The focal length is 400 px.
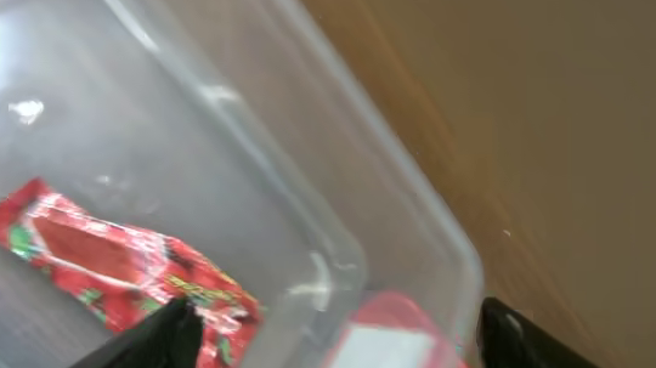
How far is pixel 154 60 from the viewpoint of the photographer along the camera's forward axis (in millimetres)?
241

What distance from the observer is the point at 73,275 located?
188 millimetres

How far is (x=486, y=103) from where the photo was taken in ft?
1.28

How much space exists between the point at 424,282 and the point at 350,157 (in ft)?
0.27

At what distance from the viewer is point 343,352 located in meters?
0.23

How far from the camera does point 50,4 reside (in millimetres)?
213

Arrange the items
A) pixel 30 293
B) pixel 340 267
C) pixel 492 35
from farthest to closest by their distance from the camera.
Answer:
pixel 492 35
pixel 340 267
pixel 30 293

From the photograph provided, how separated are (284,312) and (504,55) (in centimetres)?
29.4

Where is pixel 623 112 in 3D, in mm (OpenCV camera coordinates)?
(256, -62, 329)

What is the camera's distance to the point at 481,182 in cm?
44.4

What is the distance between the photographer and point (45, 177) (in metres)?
0.19

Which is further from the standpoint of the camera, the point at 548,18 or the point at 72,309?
the point at 548,18

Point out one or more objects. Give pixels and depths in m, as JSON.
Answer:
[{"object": "snack wrapper", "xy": [120, 270], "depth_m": 0.201}]

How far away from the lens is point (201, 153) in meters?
0.24

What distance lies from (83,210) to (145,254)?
3.7 centimetres

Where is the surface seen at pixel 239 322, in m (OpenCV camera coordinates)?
(-0.051, 0.080, 0.230)

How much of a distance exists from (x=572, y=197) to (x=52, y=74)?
1.473 feet

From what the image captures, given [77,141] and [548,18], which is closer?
[77,141]
